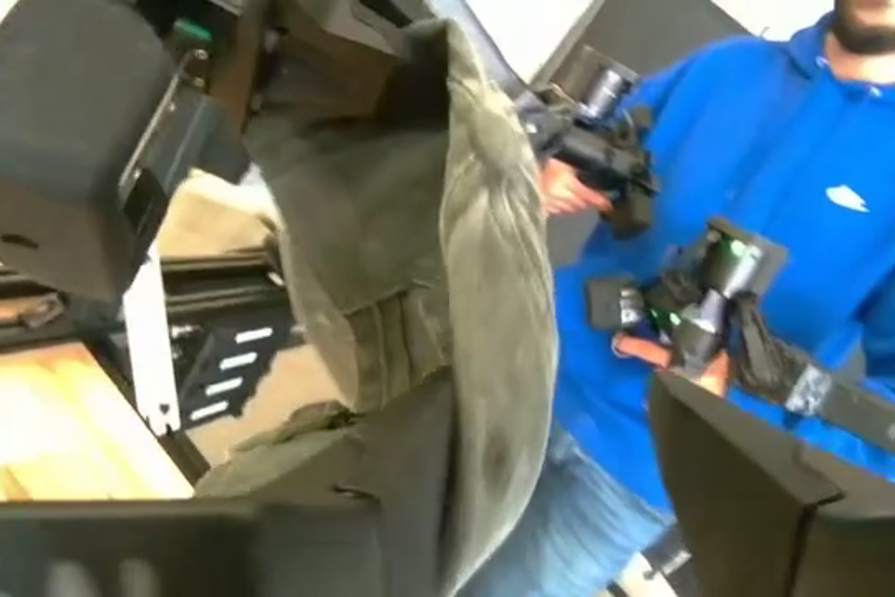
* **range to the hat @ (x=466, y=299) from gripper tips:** 29 millimeters
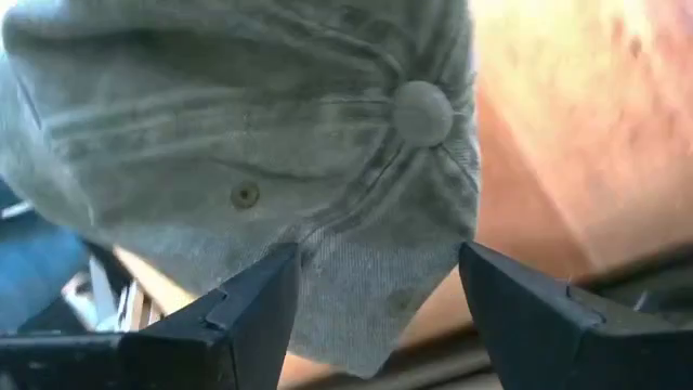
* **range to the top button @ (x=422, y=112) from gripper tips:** 45 millimeters
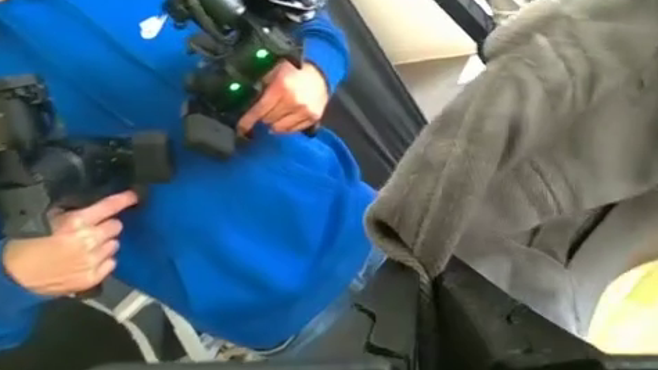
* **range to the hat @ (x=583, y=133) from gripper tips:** 58 millimeters
